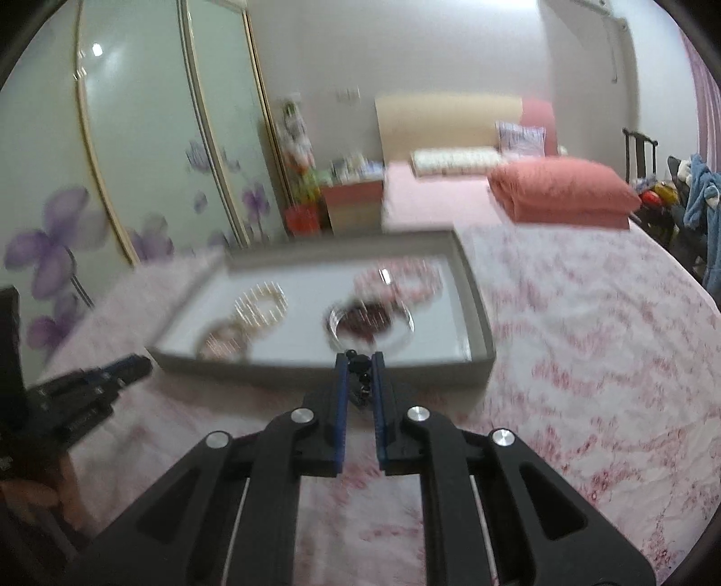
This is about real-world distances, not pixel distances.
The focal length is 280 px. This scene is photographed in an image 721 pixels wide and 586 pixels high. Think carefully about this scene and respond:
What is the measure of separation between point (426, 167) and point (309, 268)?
1552 mm

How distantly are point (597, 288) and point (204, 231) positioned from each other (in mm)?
1607

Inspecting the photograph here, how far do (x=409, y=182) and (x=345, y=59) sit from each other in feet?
3.92

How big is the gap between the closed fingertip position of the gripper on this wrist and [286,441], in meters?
0.07

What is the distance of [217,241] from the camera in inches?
56.97

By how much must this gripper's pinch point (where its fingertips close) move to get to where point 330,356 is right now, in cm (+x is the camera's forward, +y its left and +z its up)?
(10.2, 2.5, -1.6)

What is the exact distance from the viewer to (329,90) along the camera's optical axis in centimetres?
174.0

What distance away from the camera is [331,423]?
74mm

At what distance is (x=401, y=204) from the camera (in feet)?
4.40

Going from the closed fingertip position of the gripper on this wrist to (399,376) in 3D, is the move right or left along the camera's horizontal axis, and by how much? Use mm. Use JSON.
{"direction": "right", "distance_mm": 26}

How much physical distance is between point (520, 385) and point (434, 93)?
7.335 feet

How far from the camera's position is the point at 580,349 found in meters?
0.18

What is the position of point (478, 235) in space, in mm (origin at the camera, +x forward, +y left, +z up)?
(361, -169, 84)

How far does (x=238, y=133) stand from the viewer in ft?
5.03

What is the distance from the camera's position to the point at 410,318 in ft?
0.82

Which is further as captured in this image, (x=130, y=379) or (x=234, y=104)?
(x=234, y=104)

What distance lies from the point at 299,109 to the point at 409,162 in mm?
998

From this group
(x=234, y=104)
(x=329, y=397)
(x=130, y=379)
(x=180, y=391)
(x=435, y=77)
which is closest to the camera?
(x=329, y=397)

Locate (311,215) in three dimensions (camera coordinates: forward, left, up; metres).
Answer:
(2.013, 0.360, 0.594)

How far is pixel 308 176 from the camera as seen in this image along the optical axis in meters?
2.03

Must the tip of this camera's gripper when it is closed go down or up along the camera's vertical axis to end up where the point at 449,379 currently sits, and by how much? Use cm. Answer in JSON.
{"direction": "down", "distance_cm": 2.2}

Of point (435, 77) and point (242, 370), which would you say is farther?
point (435, 77)

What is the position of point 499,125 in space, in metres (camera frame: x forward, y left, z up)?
(1.607, -1.058, 1.273)

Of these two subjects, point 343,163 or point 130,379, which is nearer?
point 130,379

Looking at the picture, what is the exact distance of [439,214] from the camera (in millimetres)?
1189

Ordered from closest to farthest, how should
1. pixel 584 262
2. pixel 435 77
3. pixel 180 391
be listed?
pixel 180 391 < pixel 584 262 < pixel 435 77

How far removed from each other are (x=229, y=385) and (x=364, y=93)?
2234 millimetres
